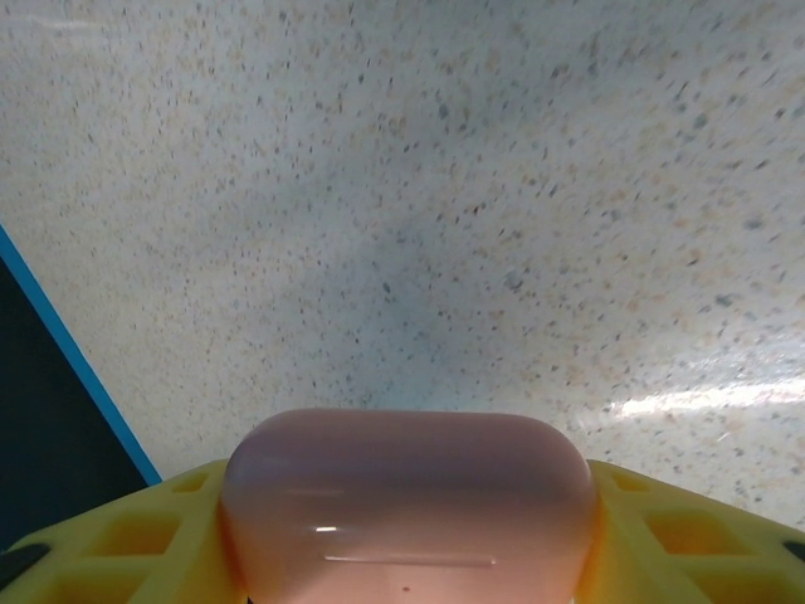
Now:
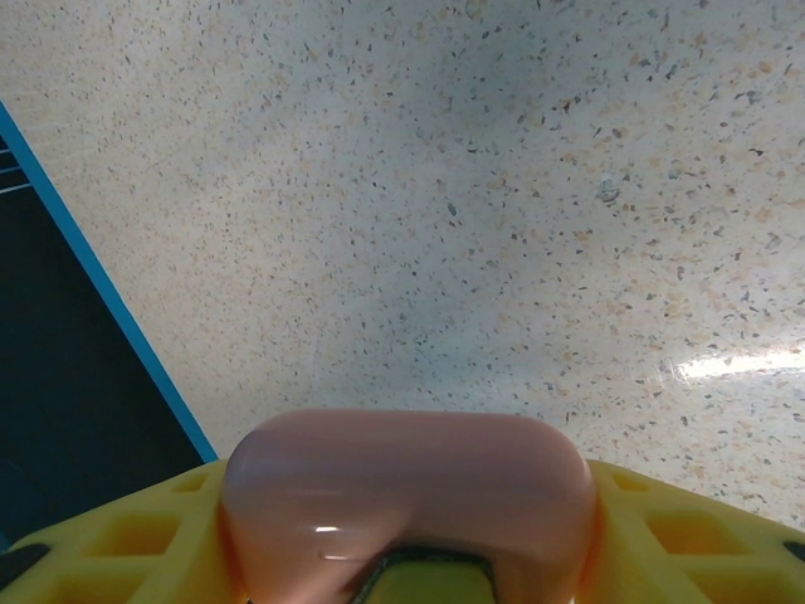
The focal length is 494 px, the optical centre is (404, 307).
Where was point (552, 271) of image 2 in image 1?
[474, 343]
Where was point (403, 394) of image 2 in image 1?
hidden
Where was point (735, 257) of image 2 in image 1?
[616, 338]
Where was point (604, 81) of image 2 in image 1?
[503, 193]
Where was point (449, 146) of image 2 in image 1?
[382, 235]
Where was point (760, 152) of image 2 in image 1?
[625, 257]
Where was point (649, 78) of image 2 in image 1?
[537, 194]
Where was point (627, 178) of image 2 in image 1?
[527, 270]
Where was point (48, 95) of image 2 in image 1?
[10, 161]
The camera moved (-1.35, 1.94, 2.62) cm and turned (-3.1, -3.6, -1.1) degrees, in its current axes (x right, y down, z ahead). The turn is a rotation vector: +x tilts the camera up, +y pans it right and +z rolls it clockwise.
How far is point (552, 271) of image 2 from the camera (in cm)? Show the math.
In image 1: (474, 343)
Lens distortion: small
Corrected for the turn = (474, 343) rotated by (3.1, 3.6, 1.1) degrees = (505, 318)
Shift in x = 505 − 552 = -47 px
Pixels from centre = 505 − 404 = 101 px
Depth = (focal length × move right − pixels from centre × move ahead) / shift = (494 × (-1.35) − 101 × 2.62) / (-47) = (-666.9 − 264.62) / (-47) = -931.52 / (-47) = 19.8 cm
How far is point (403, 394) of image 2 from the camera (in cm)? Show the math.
In image 1: hidden, so can't triangulate
Depth ≈ 28.4 cm
